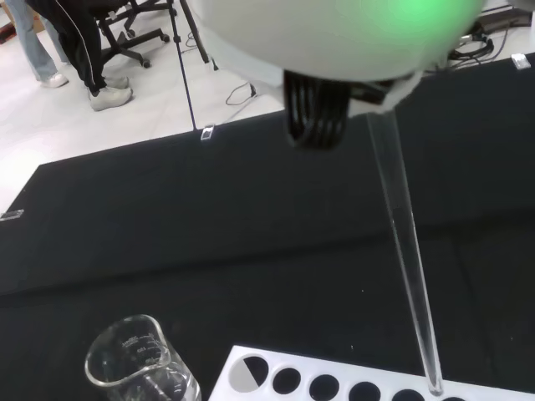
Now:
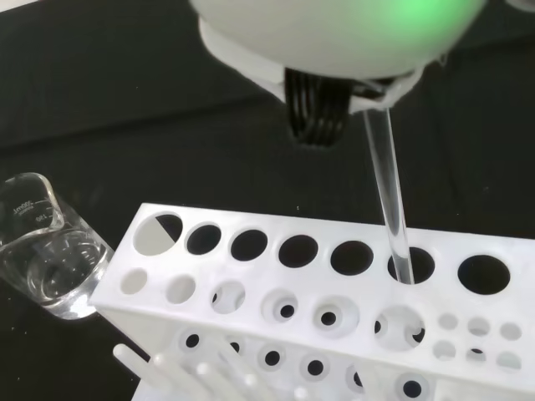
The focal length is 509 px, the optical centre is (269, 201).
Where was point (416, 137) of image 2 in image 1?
[450, 289]
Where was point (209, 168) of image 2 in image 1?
[273, 306]
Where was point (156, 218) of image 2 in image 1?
[244, 360]
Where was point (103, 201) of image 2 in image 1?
[182, 332]
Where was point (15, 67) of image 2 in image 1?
[102, 206]
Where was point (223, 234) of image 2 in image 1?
[302, 377]
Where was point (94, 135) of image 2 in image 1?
[173, 272]
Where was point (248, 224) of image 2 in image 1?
[322, 369]
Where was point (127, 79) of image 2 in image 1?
[200, 223]
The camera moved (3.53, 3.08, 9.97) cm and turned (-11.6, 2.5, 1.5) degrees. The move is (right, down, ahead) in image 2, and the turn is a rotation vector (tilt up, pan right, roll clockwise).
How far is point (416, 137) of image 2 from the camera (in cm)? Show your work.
In image 1: (450, 289)
Lens distortion: small
With the camera's turn undone = (450, 289) rotated by (11.6, -2.5, -1.5) degrees = (424, 180)
Parallax in y = 180 − 137 = 43 px
Pixels from centre = 180 − 201 = -21 px
Depth = (focal length × move down − pixels from centre × move ahead) ÷ parallax = (509 × 3.08 − (-21) × 9.97) ÷ 43 = (1567.72 − (-209.37)) ÷ 43 = 1777.09 ÷ 43 = 41.3 cm
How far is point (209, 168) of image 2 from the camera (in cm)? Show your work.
In image 1: (273, 306)
Lens distortion: small
With the camera's turn undone = (273, 306) rotated by (11.6, -2.5, -1.5) degrees = (252, 202)
Parallax in x = 252 − 209 = 43 px
Pixels from centre = 252 − 269 = -17 px
Depth = (focal length × move right − pixels from centre × move ahead) ÷ parallax = (509 × 3.53 − (-17) × 9.97) ÷ 43 = (1796.77 − (-169.49)) ÷ 43 = 1966.26 ÷ 43 = 45.7 cm
